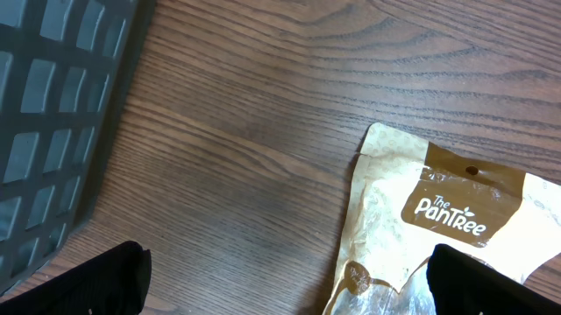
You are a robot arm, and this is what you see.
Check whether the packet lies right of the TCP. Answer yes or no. Yes.
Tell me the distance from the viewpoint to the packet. About 0.200 m.
